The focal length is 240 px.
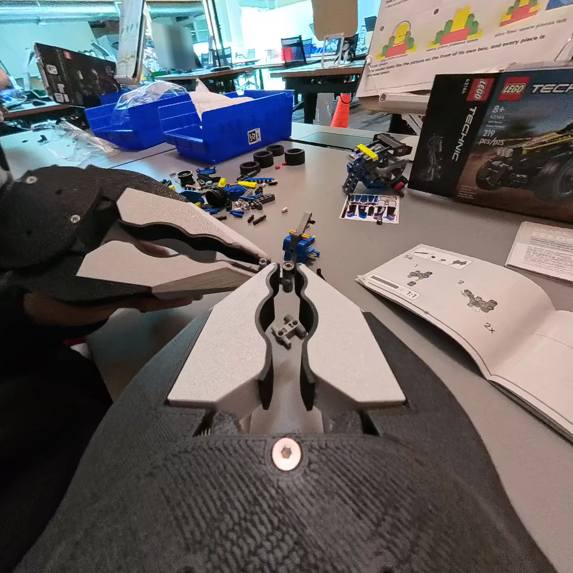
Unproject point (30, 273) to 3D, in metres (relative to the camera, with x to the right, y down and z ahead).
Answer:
(-0.138, -0.007, 0.130)

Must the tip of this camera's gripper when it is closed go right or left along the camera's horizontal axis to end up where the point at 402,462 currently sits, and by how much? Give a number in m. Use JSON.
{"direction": "right", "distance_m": 0.023}

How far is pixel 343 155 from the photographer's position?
0.539 meters

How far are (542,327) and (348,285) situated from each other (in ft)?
0.506

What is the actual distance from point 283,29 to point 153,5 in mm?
2234

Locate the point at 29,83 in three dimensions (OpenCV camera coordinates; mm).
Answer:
(-3360, -2664, 3149)

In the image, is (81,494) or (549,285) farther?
(549,285)

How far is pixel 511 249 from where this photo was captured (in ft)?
0.863

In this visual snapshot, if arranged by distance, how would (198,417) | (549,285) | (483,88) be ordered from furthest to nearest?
(483,88) > (549,285) > (198,417)

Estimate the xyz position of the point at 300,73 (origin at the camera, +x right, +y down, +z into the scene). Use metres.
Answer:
(0.107, -1.577, 1.780)

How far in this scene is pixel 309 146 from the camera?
0.613 metres

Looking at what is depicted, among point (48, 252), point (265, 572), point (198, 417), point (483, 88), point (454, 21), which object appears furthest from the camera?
point (454, 21)

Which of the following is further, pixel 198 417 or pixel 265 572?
pixel 198 417

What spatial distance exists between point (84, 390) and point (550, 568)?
0.252 m

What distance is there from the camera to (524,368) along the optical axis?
0.167m

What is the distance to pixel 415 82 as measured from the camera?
0.391 metres

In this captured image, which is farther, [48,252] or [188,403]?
[48,252]

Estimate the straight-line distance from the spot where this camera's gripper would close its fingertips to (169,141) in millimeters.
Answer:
670

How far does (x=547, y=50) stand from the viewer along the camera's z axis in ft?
0.968

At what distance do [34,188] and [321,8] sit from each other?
7.374ft

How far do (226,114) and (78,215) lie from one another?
20.05 inches

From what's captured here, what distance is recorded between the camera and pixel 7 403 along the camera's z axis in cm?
15.2

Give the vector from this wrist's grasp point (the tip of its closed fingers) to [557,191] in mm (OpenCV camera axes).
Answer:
(310, -94, 123)

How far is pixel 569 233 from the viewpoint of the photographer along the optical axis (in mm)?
268

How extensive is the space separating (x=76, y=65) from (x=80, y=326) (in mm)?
1709

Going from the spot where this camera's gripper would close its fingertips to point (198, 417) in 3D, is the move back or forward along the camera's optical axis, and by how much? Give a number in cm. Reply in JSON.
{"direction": "back", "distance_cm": 9.3}

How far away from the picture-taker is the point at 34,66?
10.931 ft
